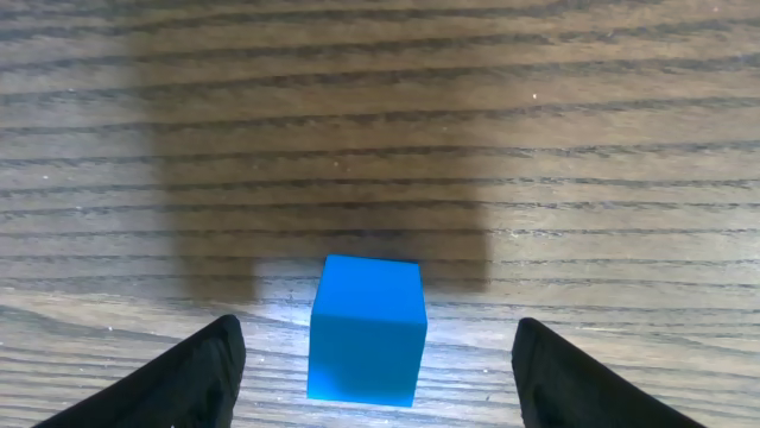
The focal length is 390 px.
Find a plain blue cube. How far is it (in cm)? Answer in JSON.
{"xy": [368, 333], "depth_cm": 8.9}
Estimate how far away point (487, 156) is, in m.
0.102
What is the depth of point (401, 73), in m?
0.094
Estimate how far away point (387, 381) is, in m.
0.093
